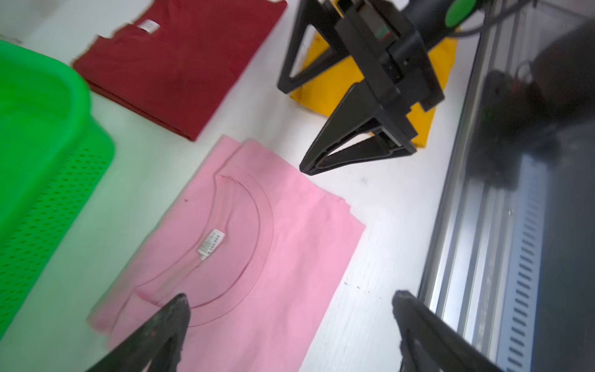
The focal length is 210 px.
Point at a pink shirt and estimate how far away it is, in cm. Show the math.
Location: (257, 242)
Opposite edges: (157, 226), (315, 332)
Size in the image = √((315 − 157)² + (332 − 226)²) = 190 px
Actual size ≈ 23.2 cm
Distance = focal length × actual size / size in the image = 210 × 23.2 / 190 = 25.6 cm
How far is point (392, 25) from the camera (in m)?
0.117
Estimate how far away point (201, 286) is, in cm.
24.4
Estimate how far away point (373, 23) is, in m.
0.123
